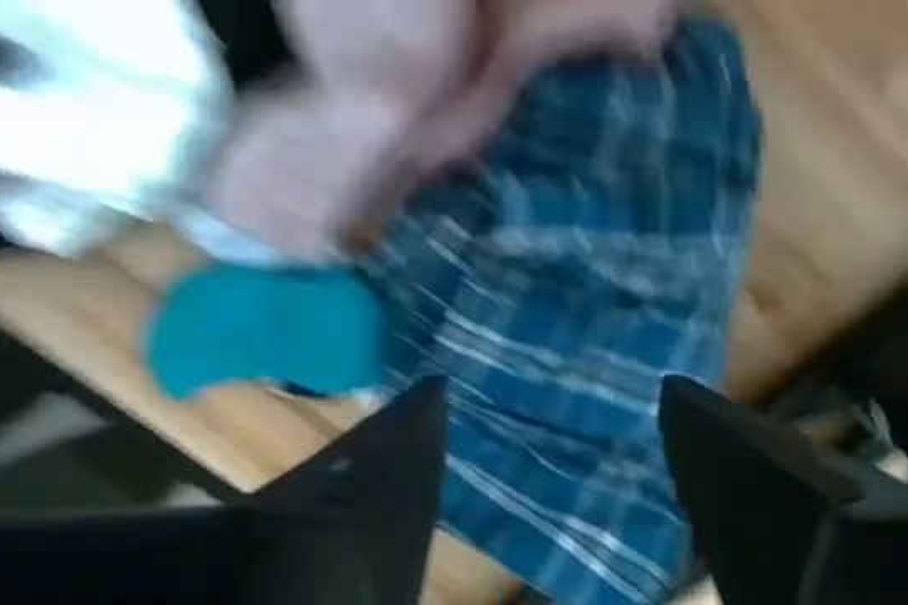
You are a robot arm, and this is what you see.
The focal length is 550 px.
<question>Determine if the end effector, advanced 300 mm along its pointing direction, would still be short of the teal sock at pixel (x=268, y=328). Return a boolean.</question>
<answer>False</answer>
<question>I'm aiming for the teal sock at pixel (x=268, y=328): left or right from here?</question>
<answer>left</answer>
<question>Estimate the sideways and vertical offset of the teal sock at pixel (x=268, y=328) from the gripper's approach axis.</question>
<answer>158 mm to the left and 72 mm down</answer>
